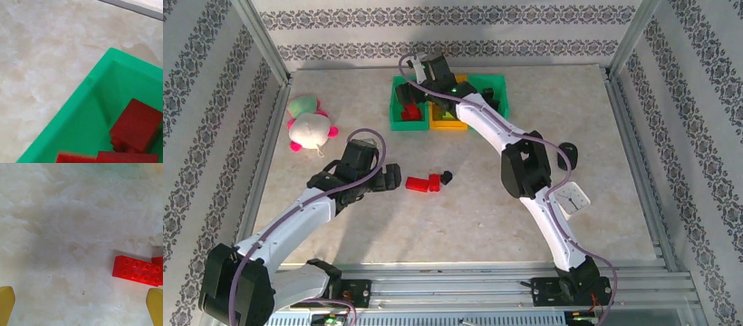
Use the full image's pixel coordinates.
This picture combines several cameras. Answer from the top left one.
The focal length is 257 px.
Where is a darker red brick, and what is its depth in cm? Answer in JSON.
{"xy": [137, 126], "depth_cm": 20.9}
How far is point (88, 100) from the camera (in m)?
0.187
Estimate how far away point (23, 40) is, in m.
0.337
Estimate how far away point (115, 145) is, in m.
0.221
